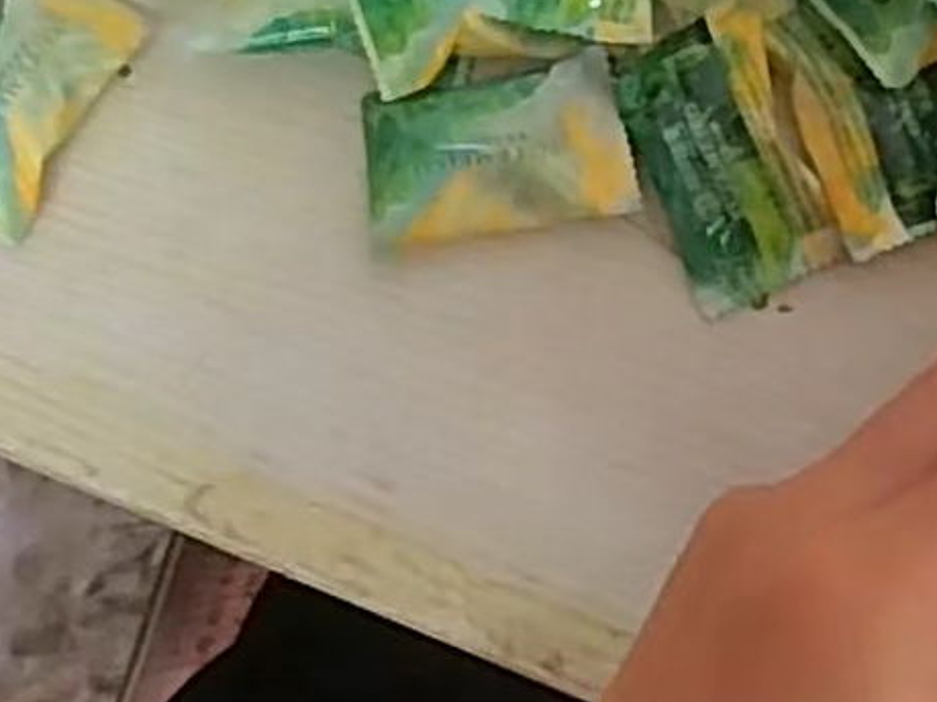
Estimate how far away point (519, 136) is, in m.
0.325
